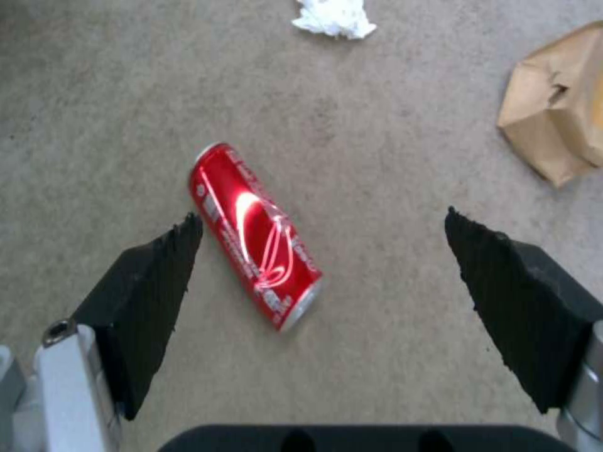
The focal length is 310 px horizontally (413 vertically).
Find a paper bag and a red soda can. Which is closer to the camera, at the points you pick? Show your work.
Paper bag: pixel (559, 103), depth ≈ 35.8 cm
Red soda can: pixel (254, 233), depth ≈ 27.5 cm
Compare the depths: 27.5 < 35.8
Closer: red soda can
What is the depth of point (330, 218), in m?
0.34
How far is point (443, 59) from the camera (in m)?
0.44
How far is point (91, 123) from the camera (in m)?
0.34
